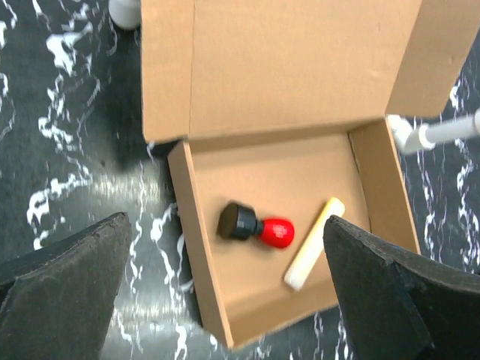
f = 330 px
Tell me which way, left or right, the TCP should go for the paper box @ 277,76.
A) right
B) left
A) right
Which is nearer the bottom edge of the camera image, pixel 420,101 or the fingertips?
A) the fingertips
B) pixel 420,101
A) the fingertips
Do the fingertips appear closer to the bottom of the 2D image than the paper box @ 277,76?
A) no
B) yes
B) yes
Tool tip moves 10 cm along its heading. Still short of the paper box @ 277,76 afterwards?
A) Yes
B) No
A) Yes
